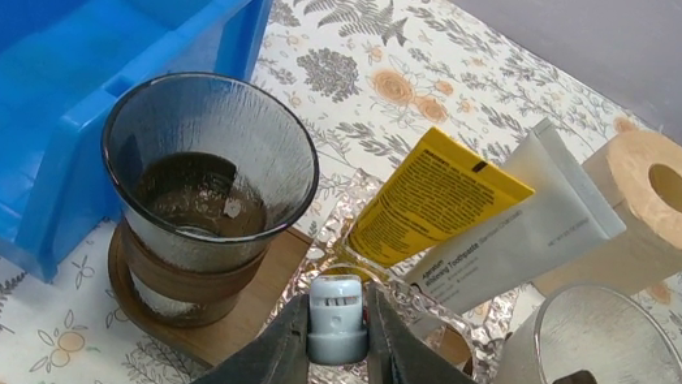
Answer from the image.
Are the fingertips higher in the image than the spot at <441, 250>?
No.
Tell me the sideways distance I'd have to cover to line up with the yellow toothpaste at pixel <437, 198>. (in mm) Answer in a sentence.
The off-center distance of the yellow toothpaste at pixel <437, 198> from the gripper centerline is 38 millimeters right.
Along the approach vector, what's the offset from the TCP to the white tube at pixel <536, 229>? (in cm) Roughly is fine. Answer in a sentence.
Along where the gripper points, the separation between its tips and the white tube at pixel <536, 229> is 5 centimeters.
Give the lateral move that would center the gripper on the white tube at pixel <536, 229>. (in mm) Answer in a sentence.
I need to move sideways to line up with the white tube at pixel <536, 229>, and the move is 75 millimeters right.
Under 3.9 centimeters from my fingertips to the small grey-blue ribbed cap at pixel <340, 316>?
yes
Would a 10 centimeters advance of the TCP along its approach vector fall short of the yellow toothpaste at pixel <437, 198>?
no
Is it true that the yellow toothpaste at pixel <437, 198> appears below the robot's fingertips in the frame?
No.
